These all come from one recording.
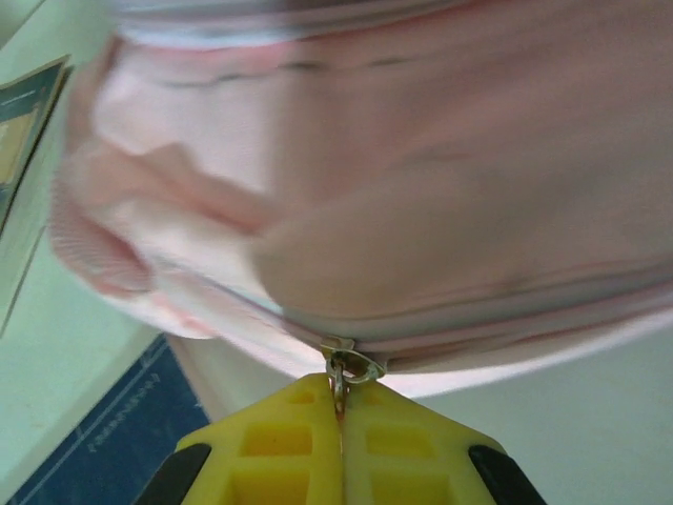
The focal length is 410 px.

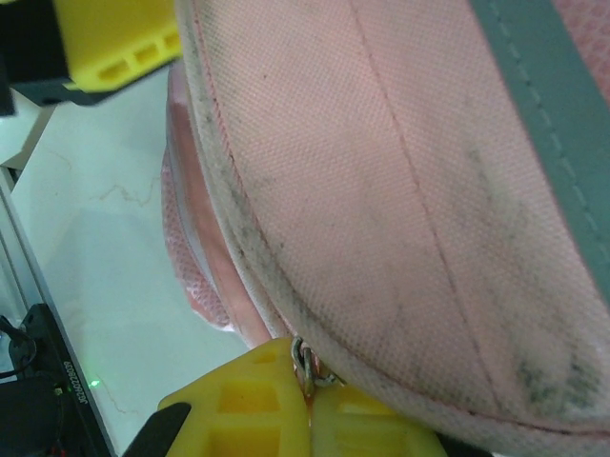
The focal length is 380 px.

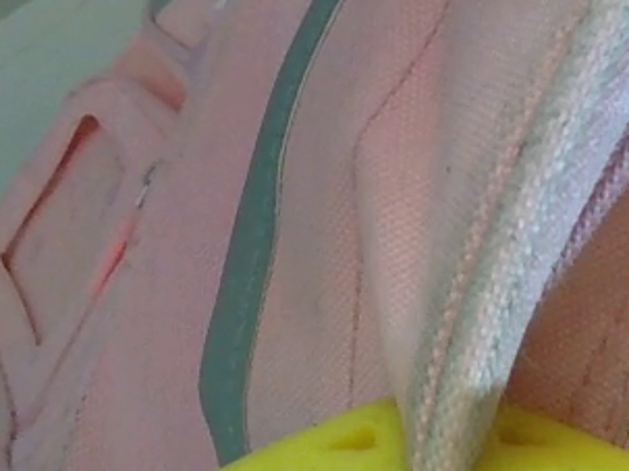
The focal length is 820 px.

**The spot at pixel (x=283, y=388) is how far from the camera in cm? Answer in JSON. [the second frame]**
{"estimate_cm": 6.9}

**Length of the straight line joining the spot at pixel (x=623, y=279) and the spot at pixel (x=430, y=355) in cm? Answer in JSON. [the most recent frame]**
{"estimate_cm": 2.8}

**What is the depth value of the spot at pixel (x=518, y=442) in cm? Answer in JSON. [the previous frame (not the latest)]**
{"estimate_cm": 5.6}

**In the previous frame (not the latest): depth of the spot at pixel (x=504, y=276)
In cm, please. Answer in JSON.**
{"estimate_cm": 6.4}

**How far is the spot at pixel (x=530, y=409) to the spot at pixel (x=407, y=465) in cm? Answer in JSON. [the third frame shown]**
{"estimate_cm": 2.1}

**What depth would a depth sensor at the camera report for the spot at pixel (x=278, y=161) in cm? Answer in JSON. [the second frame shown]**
{"estimate_cm": 7.3}

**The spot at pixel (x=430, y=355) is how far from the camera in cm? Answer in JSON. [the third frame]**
{"estimate_cm": 7.5}

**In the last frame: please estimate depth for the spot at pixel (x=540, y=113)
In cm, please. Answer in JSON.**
{"estimate_cm": 7.2}

